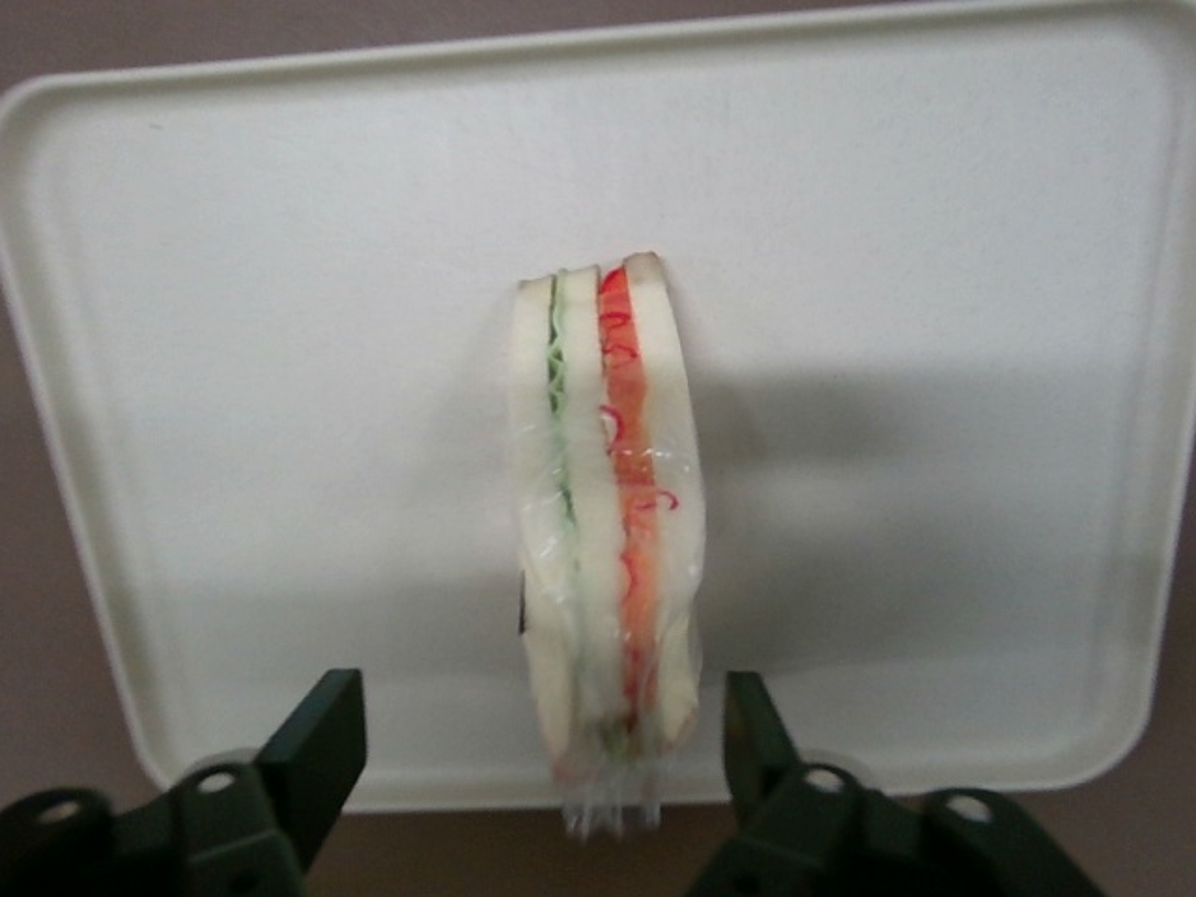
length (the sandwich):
15.4 centimeters.
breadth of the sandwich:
4.9 centimeters.
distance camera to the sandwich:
18.2 centimeters.
